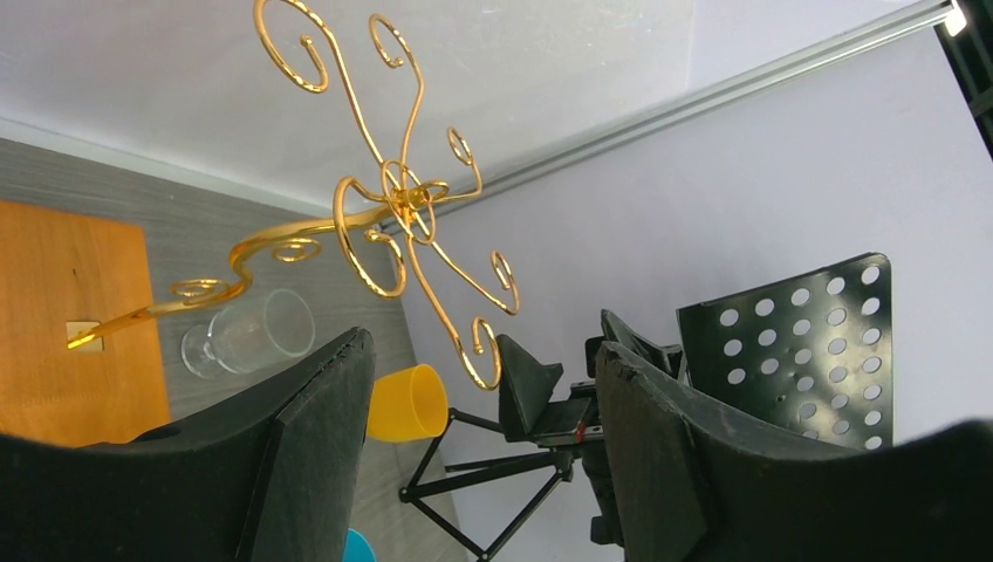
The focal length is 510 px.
### The gripper needs to line up with the wooden block located at x=81, y=398; what side-to-side move does that take (cm)?
Estimate: 31.2 cm to the left.

### Along the gripper's pointing direction, how far is the fingertip plane from the wooden block located at x=81, y=398 (cm)?
Roughly 9.6 cm.

